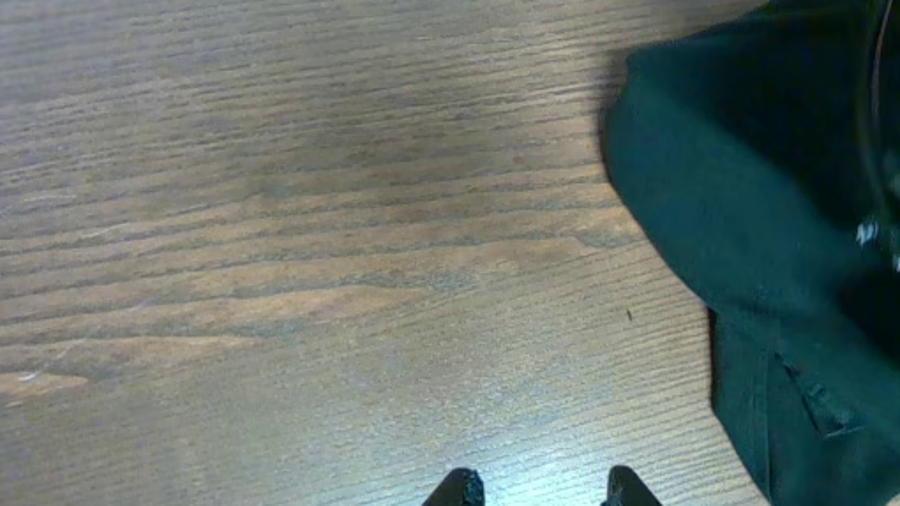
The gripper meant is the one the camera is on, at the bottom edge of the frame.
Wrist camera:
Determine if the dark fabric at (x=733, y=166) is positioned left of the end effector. No.
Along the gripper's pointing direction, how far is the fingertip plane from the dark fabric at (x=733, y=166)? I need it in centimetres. 22.1 centimetres.
